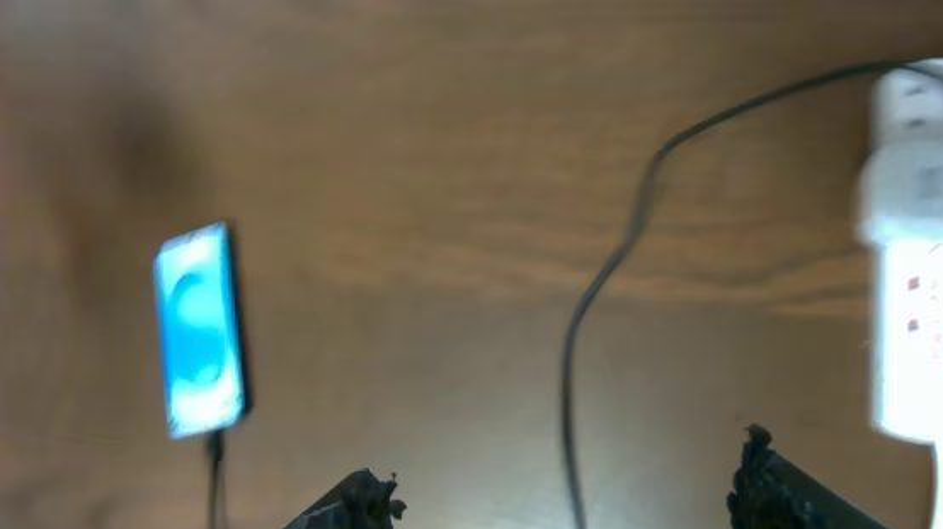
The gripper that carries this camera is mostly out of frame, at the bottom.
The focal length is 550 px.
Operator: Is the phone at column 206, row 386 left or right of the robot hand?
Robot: Left, judging by the image.
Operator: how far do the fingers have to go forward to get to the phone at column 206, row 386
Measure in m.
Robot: I'd say 0.290 m.
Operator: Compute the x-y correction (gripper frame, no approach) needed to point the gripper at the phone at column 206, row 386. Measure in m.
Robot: It's 0.263 m to the left and 0.168 m down.
